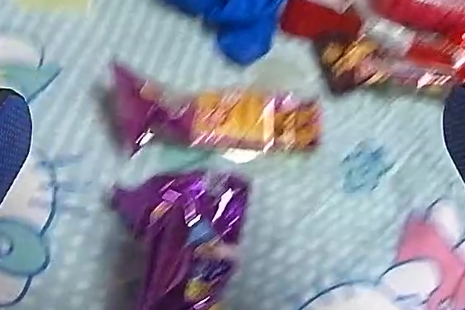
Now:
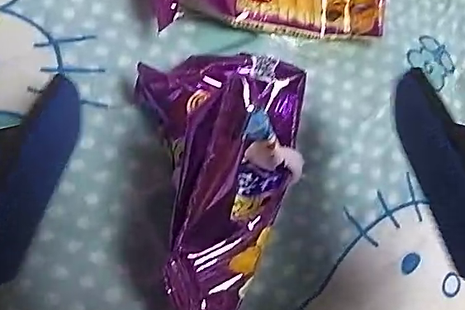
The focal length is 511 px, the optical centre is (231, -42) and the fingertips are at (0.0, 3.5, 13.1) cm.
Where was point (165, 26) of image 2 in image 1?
[137, 150]
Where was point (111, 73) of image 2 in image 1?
[94, 187]
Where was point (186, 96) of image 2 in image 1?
[152, 207]
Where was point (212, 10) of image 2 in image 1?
[173, 137]
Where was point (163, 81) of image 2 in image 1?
[134, 196]
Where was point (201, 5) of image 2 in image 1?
[164, 132]
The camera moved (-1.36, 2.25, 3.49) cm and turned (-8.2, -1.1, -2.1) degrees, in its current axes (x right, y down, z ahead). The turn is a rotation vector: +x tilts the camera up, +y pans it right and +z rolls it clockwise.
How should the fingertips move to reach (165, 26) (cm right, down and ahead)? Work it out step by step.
Match in image 1: (137, 150)
Lens distortion: too large to triangulate
Estimated depth: about 13.8 cm
Right of the camera = (x - centre x) * depth / focal length = (165 - 231) * 13.8 / 511 = -1.8 cm
Down from the camera = (y - centre y) * depth / focal length = (26 - (-42)) * 13.8 / 511 = 1.8 cm
Offset = (right, down, depth) - fingertips = (-1.8, 1.8, 13.8) - (0.0, 3.5, 13.1) = (-1.8, -1.7, 0.7) cm
Between the fingers? maybe
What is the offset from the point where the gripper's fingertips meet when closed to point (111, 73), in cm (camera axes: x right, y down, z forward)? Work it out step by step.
Match in image 1: (94, 187)
Lens distortion: too large to triangulate
Estimated depth: about 13.4 cm
Right of the camera: about -3.3 cm
Down from the camera: about 3.2 cm
Offset = (right, down, depth) - fingertips = (-3.3, 3.2, 13.4) - (0.0, 3.5, 13.1) = (-3.3, -0.3, 0.3) cm
Between the fingers? maybe
